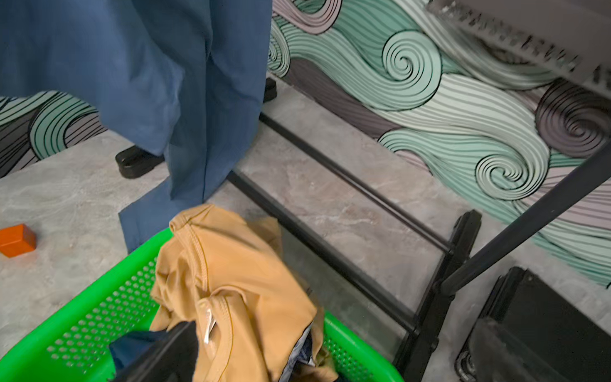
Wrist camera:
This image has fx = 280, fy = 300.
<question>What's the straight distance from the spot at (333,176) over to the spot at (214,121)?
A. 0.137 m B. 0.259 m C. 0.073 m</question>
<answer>B.</answer>
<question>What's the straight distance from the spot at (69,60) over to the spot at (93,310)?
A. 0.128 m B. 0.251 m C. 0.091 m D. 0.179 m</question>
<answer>B.</answer>
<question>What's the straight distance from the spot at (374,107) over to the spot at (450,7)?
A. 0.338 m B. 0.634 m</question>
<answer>A.</answer>
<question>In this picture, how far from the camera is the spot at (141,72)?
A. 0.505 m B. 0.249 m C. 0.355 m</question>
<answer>B.</answer>
